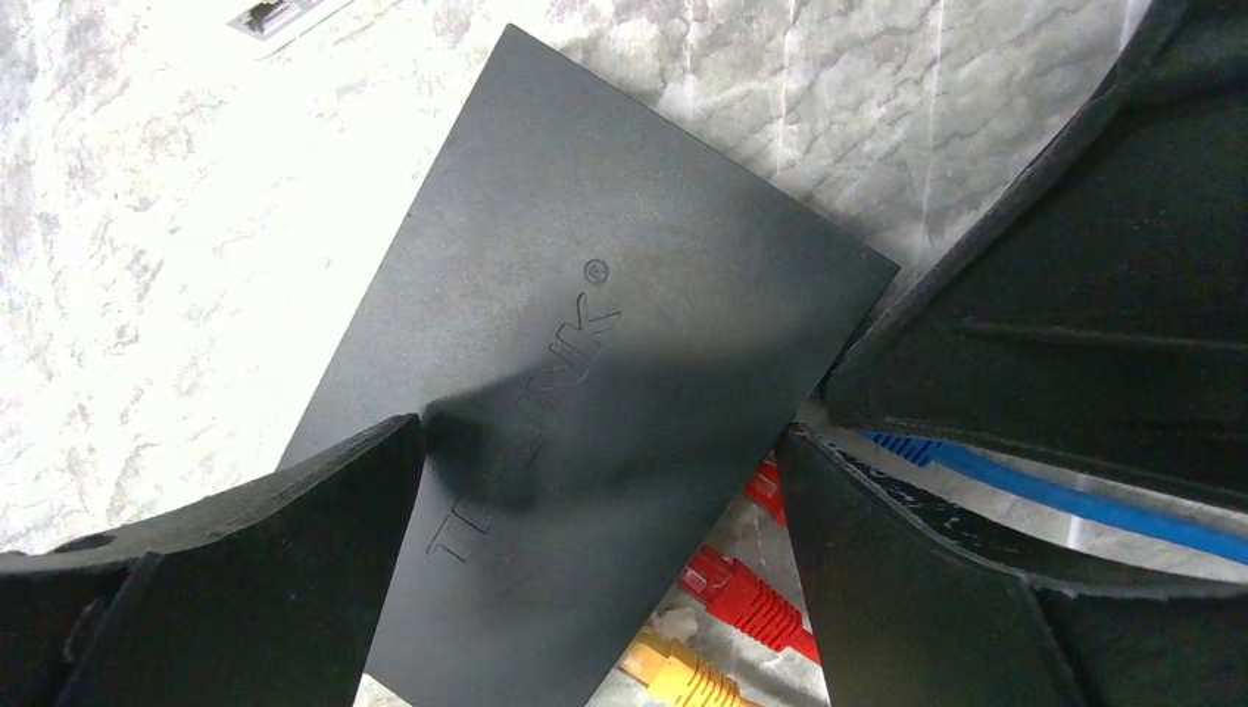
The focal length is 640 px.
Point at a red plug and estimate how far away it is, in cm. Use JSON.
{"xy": [742, 603], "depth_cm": 15.5}
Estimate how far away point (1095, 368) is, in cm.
10.3
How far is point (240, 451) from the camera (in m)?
0.193
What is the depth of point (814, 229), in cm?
13.2
